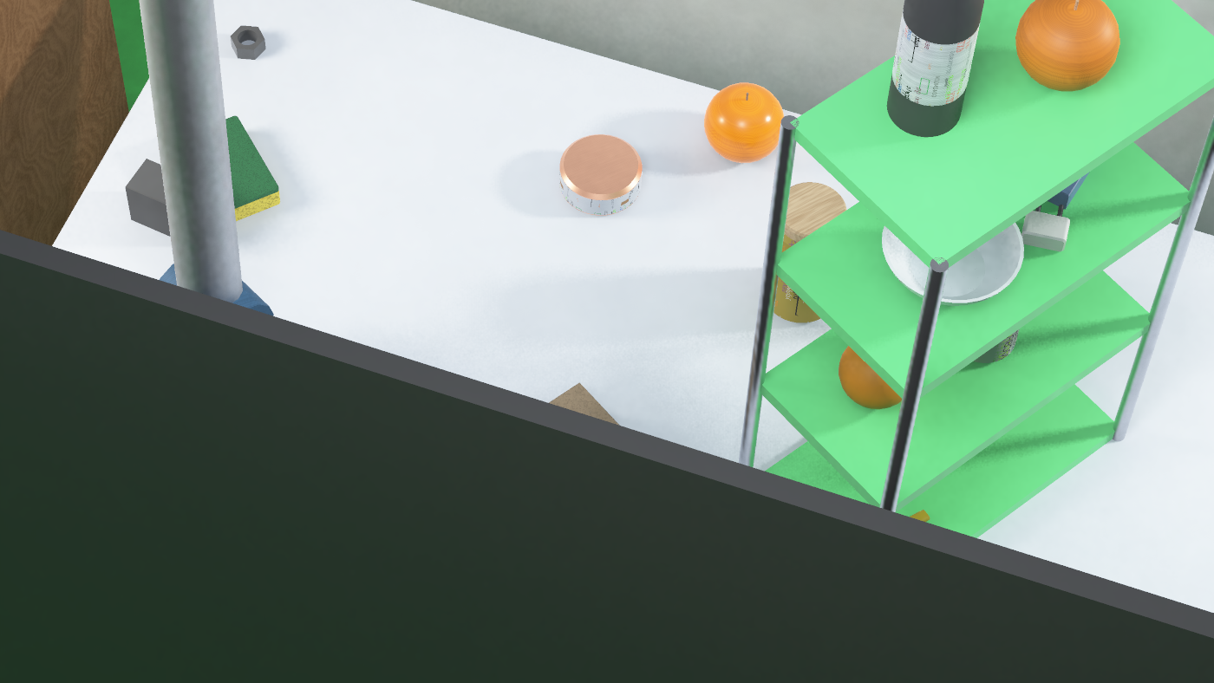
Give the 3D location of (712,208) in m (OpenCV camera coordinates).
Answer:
(0.109, -0.138, 2.974)

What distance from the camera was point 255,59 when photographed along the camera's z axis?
306.7cm

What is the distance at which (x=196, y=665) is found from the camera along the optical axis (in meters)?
2.677

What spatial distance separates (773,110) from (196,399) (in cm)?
89.8

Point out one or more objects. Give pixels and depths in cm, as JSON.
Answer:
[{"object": "nut", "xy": [248, 35], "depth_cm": 307.6}]

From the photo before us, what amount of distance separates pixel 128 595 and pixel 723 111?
0.804 meters

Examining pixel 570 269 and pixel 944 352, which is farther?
pixel 570 269

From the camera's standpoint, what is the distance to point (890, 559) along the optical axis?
209.9cm

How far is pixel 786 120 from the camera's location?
2304 millimetres

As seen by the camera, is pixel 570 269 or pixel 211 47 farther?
pixel 570 269

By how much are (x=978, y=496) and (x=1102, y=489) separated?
12.7cm

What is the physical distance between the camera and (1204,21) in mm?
3054

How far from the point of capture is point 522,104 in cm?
304.4

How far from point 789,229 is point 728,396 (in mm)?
185

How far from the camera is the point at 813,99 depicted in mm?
3380

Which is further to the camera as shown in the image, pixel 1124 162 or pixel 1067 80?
pixel 1124 162

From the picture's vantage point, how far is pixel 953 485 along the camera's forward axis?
2778mm

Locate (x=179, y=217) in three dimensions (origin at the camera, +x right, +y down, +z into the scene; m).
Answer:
(-0.385, -0.111, 2.589)
